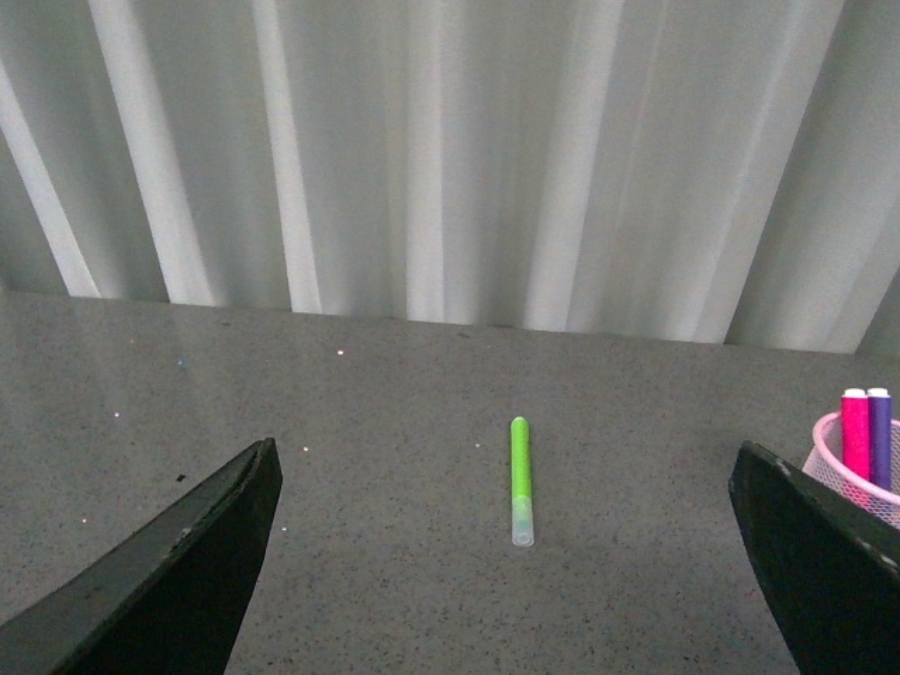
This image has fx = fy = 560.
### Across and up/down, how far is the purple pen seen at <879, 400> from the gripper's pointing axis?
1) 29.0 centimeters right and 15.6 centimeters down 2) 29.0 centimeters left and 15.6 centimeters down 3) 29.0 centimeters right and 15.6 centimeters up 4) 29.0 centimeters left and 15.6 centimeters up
1) 29.0 centimeters right and 15.6 centimeters down

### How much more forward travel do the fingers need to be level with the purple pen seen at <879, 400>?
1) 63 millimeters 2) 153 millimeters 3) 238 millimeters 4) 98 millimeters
3) 238 millimeters

